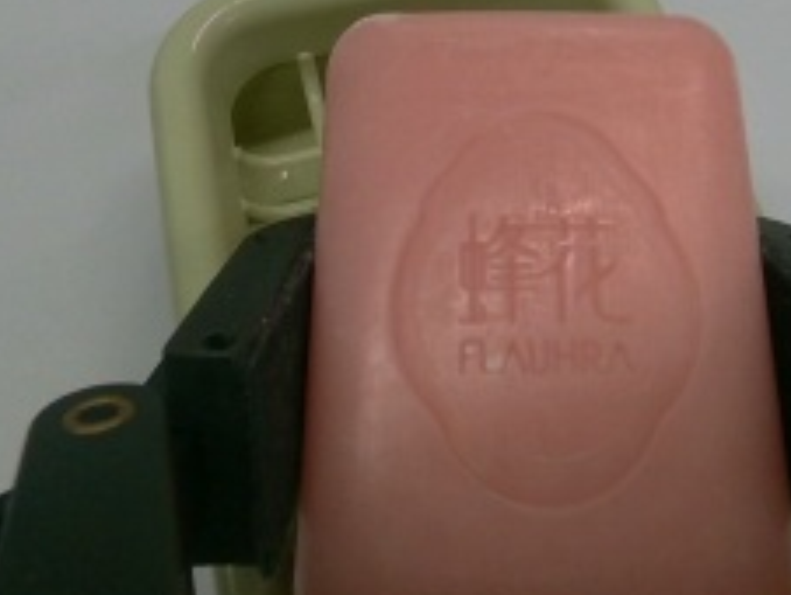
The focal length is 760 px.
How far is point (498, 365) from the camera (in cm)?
7.7
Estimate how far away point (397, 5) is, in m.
0.134
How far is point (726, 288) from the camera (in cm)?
8.2
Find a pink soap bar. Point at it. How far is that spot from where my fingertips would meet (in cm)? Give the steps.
Where the fingertips would meet: at (509, 278), depth ≈ 11.4 cm
Pink soap bar: at (544, 491), depth ≈ 7.4 cm
Ahead = object depth − fingertip depth = 7.4 − 11.4 = -4.0 cm
Right of the fingertips ≈ 0.0 cm
Down from the fingertips ≈ 1.8 cm
Straight-line distance = √(ahead² + right² + down²) = √((-4.0)² + 0.0² + 1.8²) = 4.4 cm
